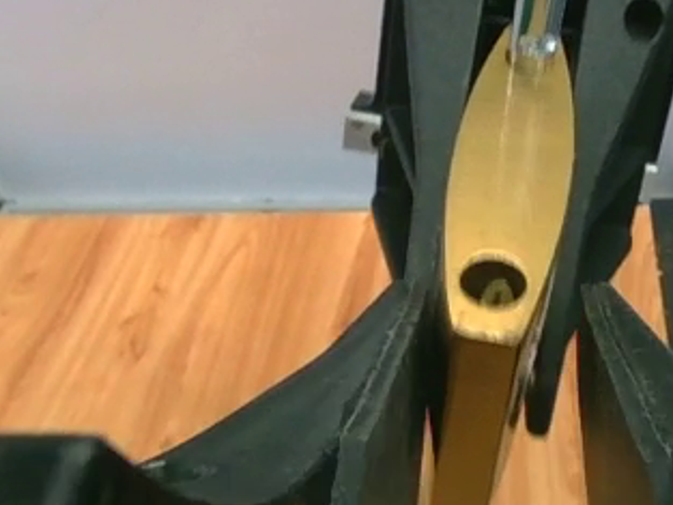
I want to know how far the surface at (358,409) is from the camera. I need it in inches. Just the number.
3.6
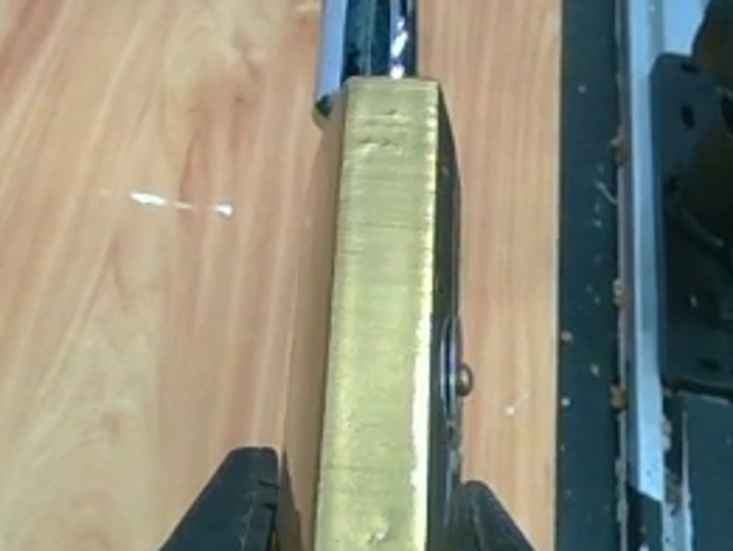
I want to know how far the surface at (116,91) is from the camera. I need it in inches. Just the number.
21.6
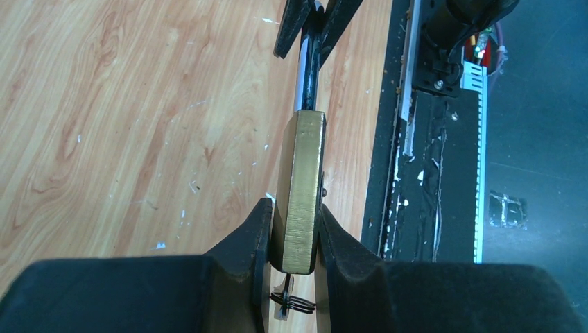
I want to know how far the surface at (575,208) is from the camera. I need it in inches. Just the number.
16.4
